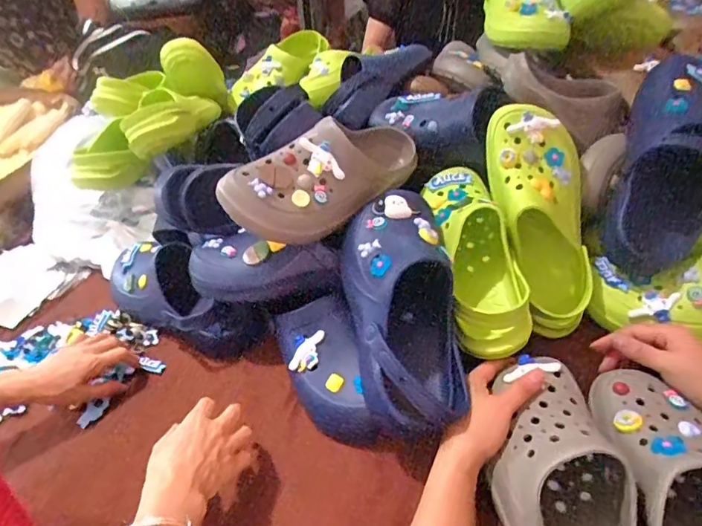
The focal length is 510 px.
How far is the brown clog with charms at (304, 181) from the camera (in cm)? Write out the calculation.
Opposite edges: (238, 226), (404, 131)
Actual span ~ 24.1 cm
Span in pixels = sqrt((404 - 238)**2 + (226 - 131)**2) = 191 px
Depth = focal length * actual span / span in pixels = 510 * 24.1 / 191 = 64.4 cm
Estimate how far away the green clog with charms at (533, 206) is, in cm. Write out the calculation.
Opposite edges: (525, 104), (554, 338)
Actual span ~ 29.6 cm
Span in pixels = sqrt((554 - 525)**2 + (338 - 104)**2) = 236 px
Depth = focal length * actual span / span in pixels = 510 * 29.6 / 236 = 64.0 cm
